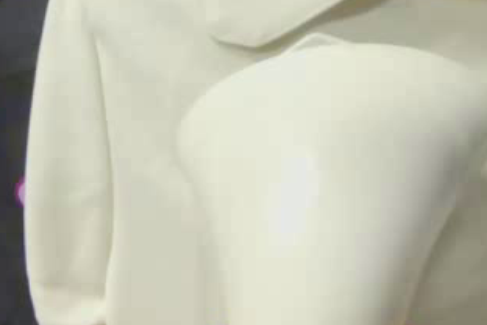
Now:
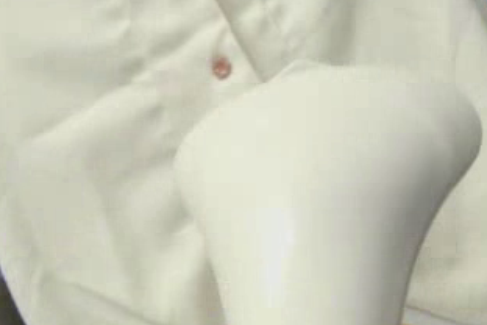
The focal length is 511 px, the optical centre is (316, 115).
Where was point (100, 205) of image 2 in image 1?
out of view
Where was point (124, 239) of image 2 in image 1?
out of view
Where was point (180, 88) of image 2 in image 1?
out of view
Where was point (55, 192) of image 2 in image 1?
out of view
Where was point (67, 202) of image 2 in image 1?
out of view
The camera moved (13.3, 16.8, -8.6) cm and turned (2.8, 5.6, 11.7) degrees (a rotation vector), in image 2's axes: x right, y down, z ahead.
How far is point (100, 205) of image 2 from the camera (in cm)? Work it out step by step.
Same point in image 1: out of view, so can't triangulate
Depth ≈ 30.4 cm
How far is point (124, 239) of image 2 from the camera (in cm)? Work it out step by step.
Same point in image 1: out of view, so can't triangulate
Depth ≈ 30.1 cm
